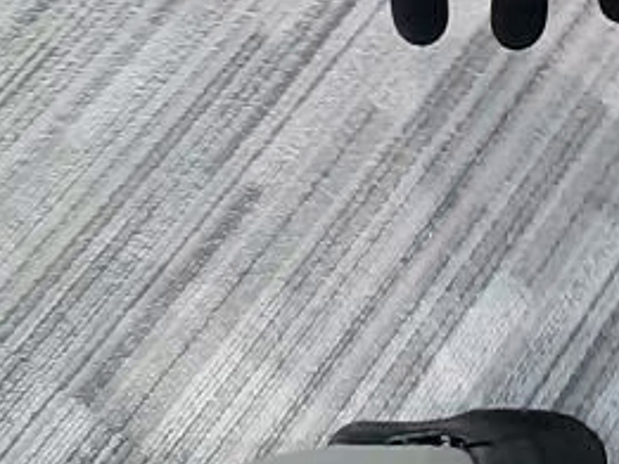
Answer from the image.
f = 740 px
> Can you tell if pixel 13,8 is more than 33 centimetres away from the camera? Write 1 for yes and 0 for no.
1
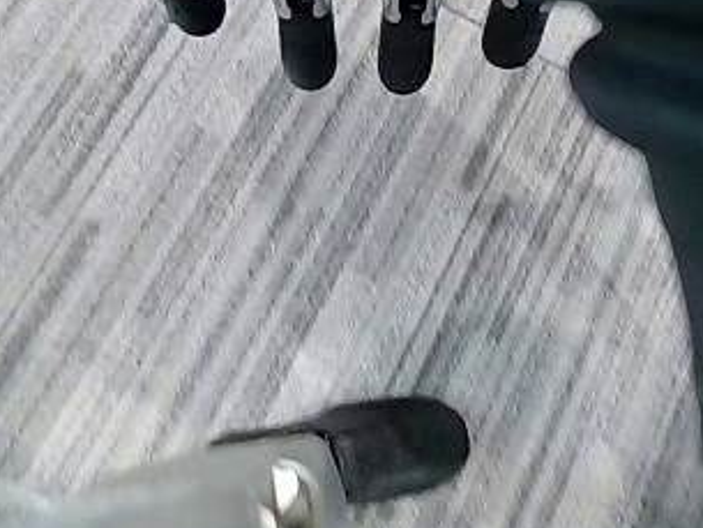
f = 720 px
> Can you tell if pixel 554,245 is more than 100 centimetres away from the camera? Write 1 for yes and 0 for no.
0
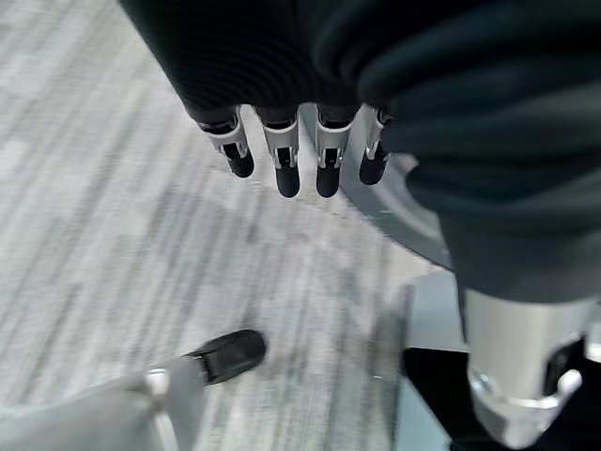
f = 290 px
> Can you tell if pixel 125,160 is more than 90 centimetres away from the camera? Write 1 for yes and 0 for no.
0
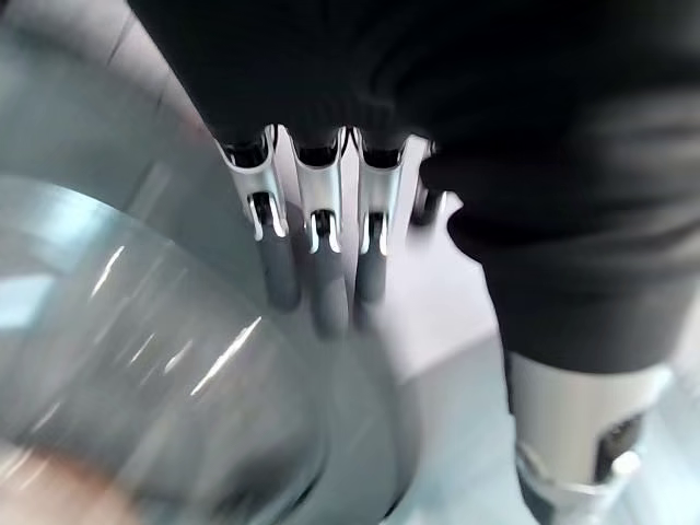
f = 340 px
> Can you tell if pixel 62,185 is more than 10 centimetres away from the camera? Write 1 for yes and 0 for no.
1
